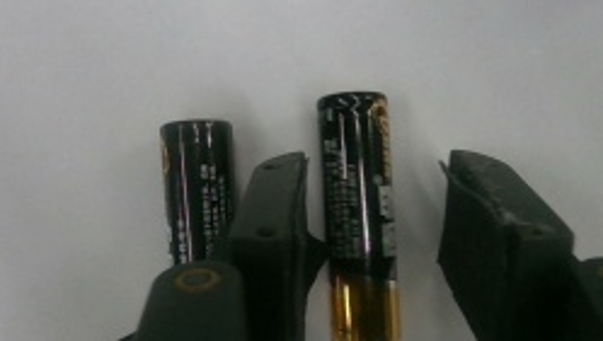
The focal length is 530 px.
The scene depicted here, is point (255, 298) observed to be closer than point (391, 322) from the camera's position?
Yes

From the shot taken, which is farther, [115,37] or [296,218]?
[115,37]

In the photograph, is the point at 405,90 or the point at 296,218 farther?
the point at 405,90

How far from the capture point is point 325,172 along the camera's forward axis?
9.9cm

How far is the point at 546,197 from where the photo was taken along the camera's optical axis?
4.25 inches

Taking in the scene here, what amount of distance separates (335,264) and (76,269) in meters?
0.058

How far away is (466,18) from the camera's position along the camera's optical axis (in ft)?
0.364

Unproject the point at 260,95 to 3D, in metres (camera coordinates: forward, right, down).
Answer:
(0.114, -0.008, -0.016)

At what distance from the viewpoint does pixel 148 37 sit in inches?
4.59

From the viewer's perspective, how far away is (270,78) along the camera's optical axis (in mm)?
114

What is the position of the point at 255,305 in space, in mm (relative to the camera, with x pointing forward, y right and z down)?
(73, -6, 19)

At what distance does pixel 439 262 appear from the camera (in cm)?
10.8

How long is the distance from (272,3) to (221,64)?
0.017 meters

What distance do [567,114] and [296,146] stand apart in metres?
0.058

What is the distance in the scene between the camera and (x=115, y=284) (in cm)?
11.5

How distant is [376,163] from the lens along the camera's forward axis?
10.0 centimetres

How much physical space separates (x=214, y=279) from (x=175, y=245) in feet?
0.113

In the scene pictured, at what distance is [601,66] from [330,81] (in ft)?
0.188

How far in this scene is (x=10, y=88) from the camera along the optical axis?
119 mm

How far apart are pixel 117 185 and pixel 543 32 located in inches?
3.79

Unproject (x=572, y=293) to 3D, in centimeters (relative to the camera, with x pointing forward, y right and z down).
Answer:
(6.7, 3.7, 1.7)
